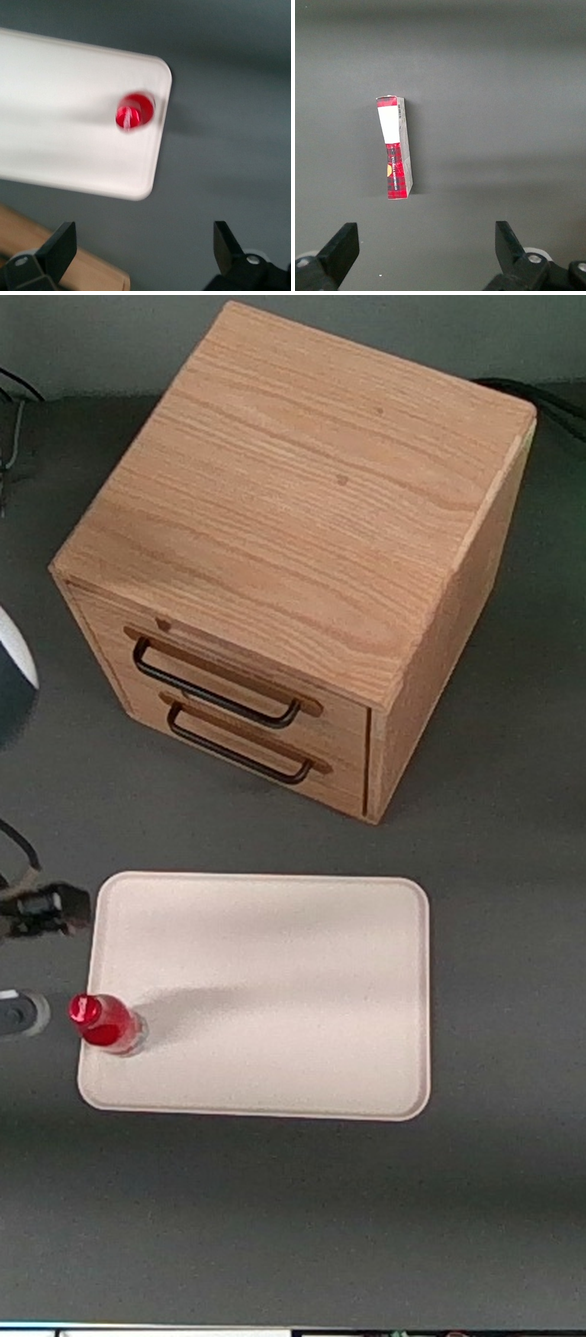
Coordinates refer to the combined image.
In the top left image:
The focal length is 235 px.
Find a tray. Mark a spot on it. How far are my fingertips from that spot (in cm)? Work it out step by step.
Where the fingertips would meet: pixel (142, 226), depth: about 15.5 cm
Tray: pixel (39, 115), depth: about 43.2 cm
Forward = object depth - fingertip depth = 43.2 - 15.5 = 27.7 cm
Right of the fingertips: about -20.9 cm
Down from the fingertips: about -11.0 cm
Total distance = sqrt(forward^2 + right^2 + down^2) = sqrt(27.7^2 + (-20.9)^2 + (-11.0)^2) = 36.4 cm
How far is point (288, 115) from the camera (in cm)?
43.8
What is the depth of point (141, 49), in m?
0.404
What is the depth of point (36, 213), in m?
0.486
